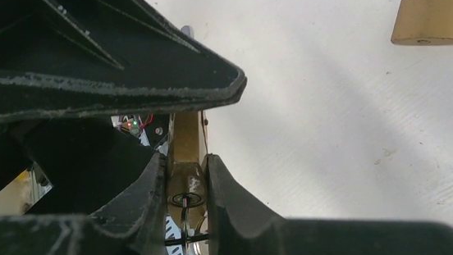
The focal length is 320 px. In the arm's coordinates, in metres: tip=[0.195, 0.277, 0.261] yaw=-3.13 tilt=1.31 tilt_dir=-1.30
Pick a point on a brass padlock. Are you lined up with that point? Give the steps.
Brass padlock: at (424, 17)
Going straight down, the gripper lands at: (188, 159)
Error right in the image ≈ 0.087 m
Error up in the image ≈ 0.157 m
Image right, in the arm's axes = (cos(yaw), sin(yaw)) = (cos(-3.13), sin(-3.13)) = (-1.000, -0.012)
Image up, in the arm's axes = (-sin(yaw), cos(yaw)) = (0.012, -1.000)
Move = error right × image right + error up × image up = 0.087 × (-1.000, -0.012) + 0.157 × (0.012, -1.000) = (-0.085, -0.158) m
Goal = tip + move = (0.195, 0.277) + (-0.085, -0.158) = (0.110, 0.119) m
Length of the move = √((-0.085)² + (-0.158)²) = 0.179 m
Lined up (within 0.02 m)? 0.179 ≥ 0.02, so no
